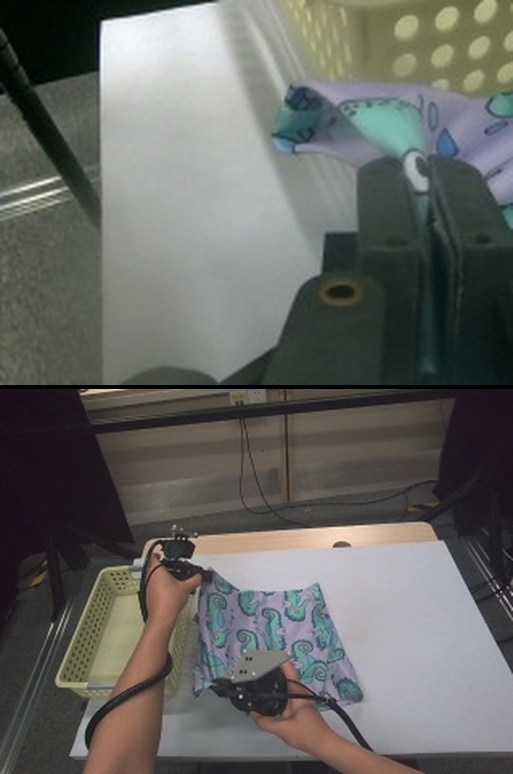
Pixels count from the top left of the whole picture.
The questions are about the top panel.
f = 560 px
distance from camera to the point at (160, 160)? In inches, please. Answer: 10 in
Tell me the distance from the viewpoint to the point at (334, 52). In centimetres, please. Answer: 22 cm
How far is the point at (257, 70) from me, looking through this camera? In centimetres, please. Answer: 30 cm
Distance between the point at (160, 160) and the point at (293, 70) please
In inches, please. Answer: 3 in
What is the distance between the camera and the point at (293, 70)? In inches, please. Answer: 11 in
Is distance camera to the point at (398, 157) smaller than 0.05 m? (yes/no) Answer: No
